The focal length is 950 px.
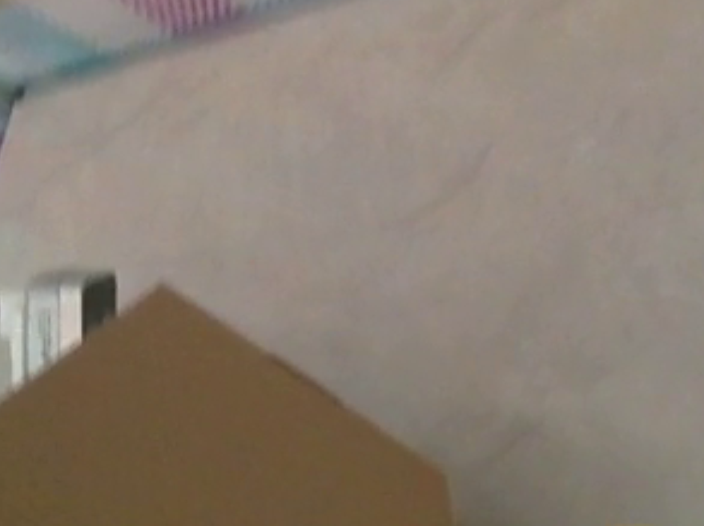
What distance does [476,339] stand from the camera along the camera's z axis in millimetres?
443

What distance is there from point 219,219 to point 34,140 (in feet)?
0.95

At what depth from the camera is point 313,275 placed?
529 millimetres

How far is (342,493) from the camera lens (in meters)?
0.31

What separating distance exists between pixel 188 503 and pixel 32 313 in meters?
0.15

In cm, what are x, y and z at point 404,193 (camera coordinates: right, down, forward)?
(2.8, -3.7, 50.2)

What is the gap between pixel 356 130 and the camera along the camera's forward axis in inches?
21.36

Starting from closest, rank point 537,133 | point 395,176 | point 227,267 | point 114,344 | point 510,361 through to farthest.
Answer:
point 114,344, point 510,361, point 537,133, point 395,176, point 227,267

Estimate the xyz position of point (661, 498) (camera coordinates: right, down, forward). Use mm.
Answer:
(119, 90, 364)

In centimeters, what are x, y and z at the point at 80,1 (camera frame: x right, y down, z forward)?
(-20.7, -20.0, 71.5)

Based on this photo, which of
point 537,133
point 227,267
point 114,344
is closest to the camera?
point 114,344

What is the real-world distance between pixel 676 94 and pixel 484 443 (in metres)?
0.18

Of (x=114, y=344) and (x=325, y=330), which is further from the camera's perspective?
(x=325, y=330)

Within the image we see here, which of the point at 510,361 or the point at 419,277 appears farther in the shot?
the point at 419,277

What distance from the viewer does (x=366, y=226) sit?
513mm

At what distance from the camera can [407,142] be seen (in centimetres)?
51.2

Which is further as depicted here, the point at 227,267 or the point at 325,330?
the point at 227,267

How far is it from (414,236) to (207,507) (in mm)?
264

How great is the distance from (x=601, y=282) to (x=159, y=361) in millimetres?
199

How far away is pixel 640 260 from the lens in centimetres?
39.9

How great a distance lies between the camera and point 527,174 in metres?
0.45

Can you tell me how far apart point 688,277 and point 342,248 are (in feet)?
0.65

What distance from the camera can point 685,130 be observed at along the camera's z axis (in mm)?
402
